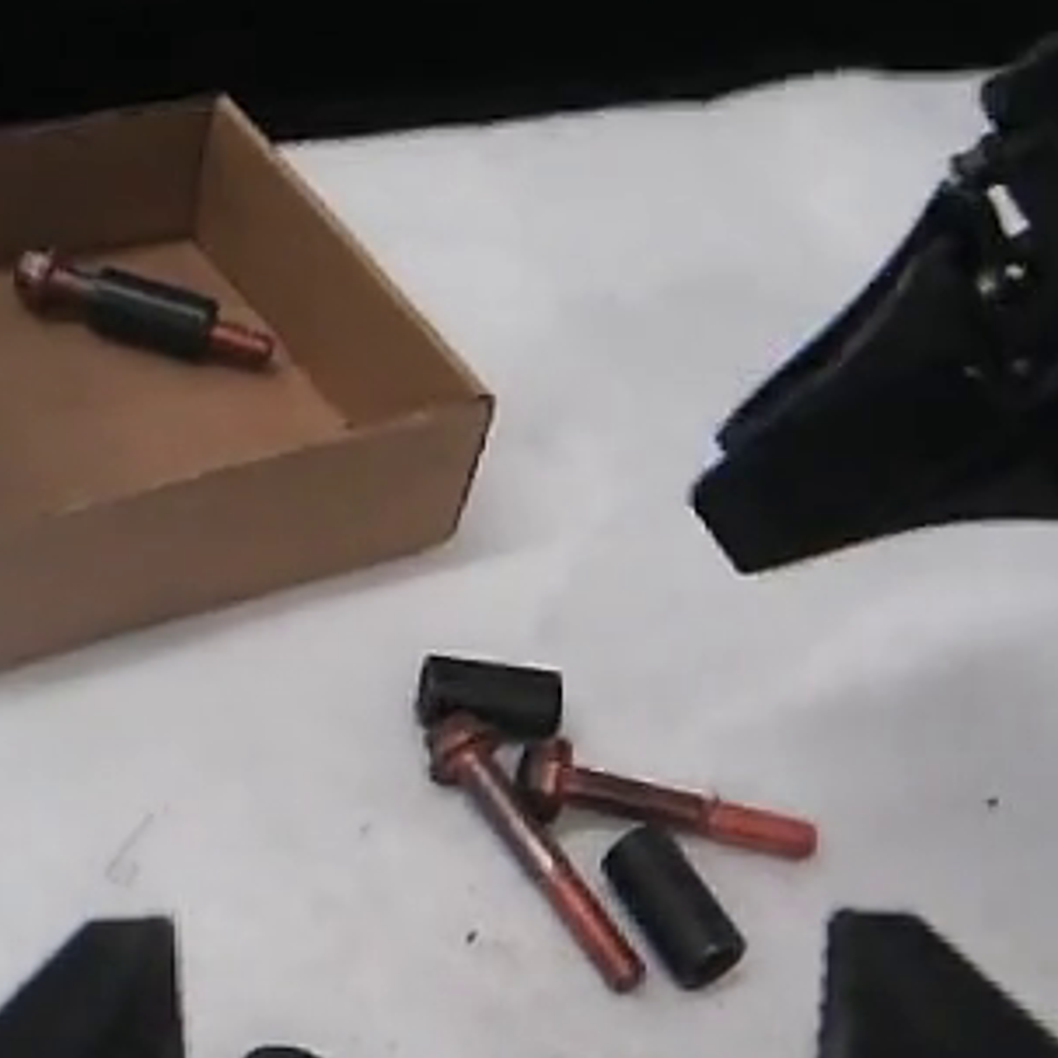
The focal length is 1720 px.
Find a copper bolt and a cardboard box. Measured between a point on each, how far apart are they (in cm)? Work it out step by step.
Copper bolt: at (459, 741), depth ≈ 39.5 cm
Cardboard box: at (155, 508), depth ≈ 38.0 cm
Gap across the image ≈ 8.5 cm
Depth gap = 39.5 - 38.0 = 1.5 cm
Straight-line distance = √(gap across the image² + depth gap²) = √(8.5² + 1.5²) = 8.6 cm
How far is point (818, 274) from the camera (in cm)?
60.9
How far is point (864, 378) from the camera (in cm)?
29.4
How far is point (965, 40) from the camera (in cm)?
82.5
